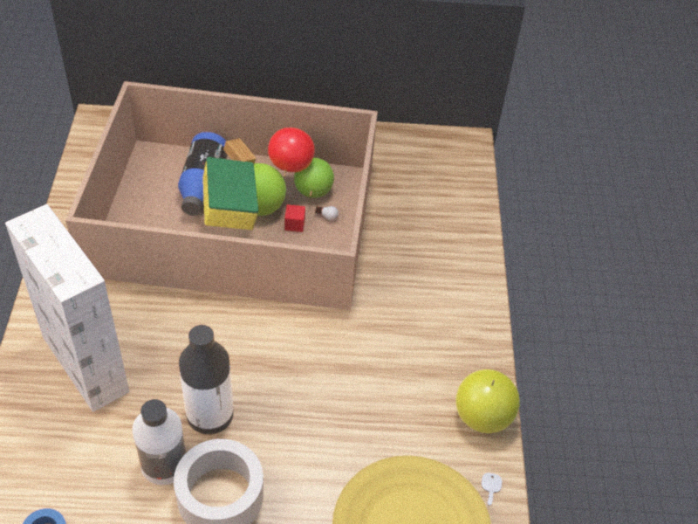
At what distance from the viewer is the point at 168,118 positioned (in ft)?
5.096

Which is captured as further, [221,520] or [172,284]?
[172,284]

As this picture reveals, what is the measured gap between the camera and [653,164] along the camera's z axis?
2.743 meters

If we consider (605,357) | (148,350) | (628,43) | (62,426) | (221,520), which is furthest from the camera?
(628,43)

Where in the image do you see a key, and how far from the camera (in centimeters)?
[491,485], 122.6 centimeters

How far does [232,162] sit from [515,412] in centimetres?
53.8

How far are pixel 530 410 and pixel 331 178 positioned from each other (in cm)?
94.3

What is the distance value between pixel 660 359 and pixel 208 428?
1407 mm

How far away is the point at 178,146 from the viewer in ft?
5.236

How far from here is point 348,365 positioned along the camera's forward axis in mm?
1336

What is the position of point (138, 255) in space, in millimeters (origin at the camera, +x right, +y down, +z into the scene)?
(-297, -9, 1361)

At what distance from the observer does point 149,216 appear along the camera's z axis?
149.3cm

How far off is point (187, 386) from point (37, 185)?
1565mm

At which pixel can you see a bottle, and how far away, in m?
[206, 382], 1.162 m

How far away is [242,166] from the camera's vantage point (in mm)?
1410

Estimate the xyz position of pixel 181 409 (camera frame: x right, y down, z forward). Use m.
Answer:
(-0.222, 0.195, 1.278)

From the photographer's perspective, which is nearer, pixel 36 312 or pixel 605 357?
pixel 36 312

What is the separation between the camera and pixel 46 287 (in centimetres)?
112.5

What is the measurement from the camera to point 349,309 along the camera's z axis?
139.7cm
